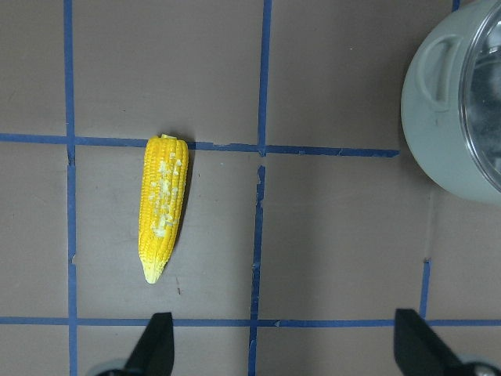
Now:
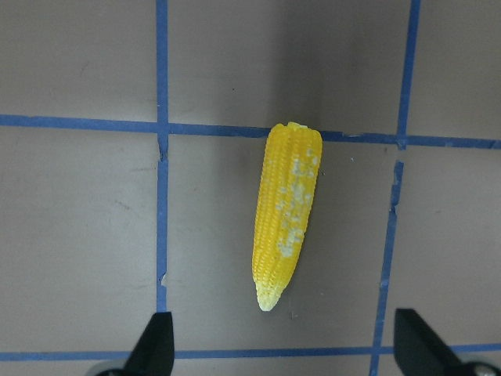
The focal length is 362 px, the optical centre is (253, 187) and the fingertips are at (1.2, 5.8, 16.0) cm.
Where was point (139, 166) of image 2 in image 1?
[53, 169]
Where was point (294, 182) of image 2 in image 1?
[160, 178]
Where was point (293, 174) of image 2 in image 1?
[159, 172]
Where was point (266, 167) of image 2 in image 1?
[144, 168]
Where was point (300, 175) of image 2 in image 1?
[165, 173]
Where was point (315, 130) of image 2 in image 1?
[180, 140]
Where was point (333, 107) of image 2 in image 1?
[204, 123]
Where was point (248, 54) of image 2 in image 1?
[134, 84]
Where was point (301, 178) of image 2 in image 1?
[167, 176]
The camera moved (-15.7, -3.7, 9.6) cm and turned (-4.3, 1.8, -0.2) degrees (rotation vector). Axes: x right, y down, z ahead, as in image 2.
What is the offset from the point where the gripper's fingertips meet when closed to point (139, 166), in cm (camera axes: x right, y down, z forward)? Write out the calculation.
Same point in image 1: (53, 169)
Lens distortion: small
Corrected for the turn = (53, 169) rotated by (4.3, -1.8, 0.2) degrees = (37, 140)
Shift in x = 37 - 139 = -102 px
Pixels from centre = 37 - 253 = -216 px
Depth = (focal length × move right - pixels from centre × move ahead) / shift = (362 × (-15.7) - (-216) × 9.6) / (-102) = (-5683.4 - (-2073.6)) / (-102) = -3609.8 / (-102) = 35.4 cm
Right of the camera = (x - centre x) × depth / focal length = (139 - 253) × 35.4 / 362 = -11.1 cm
Down from the camera = (y - centre y) × depth / focal length = (166 - 187) × 35.4 / 362 = -2.1 cm
Offset = (right, down, depth) - fingertips = (-11.1, -2.1, 35.4) - (1.2, 5.8, 16.0) = (-12.3, -7.9, 19.4) cm
Would the fingertips close on that exact spot? no
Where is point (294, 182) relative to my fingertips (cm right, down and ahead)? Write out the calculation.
Same point in image 1: (160, 178)
Lens distortion: small
Corrected for the turn = (160, 178) rotated by (4.3, -1.8, 0.2) degrees = (147, 150)
Shift in x = 147 - 294 = -147 px
Pixels from centre = 147 - 253 = -106 px
Depth = (focal length × move right - pixels from centre × move ahead) / shift = (362 × (-15.7) - (-106) × 9.6) / (-147) = (-5683.4 - (-1017.6)) / (-147) = -4665.8 / (-147) = 31.7 cm
Right of the camera = (x - centre x) × depth / focal length = (294 - 253) × 31.7 / 362 = 3.6 cm
Down from the camera = (y - centre y) × depth / focal length = (182 - 187) × 31.7 / 362 = -0.4 cm
Offset = (right, down, depth) - fingertips = (3.6, -0.4, 31.7) - (1.2, 5.8, 16.0) = (2.4, -6.2, 15.7) cm
Would the fingertips close on that exact spot? no
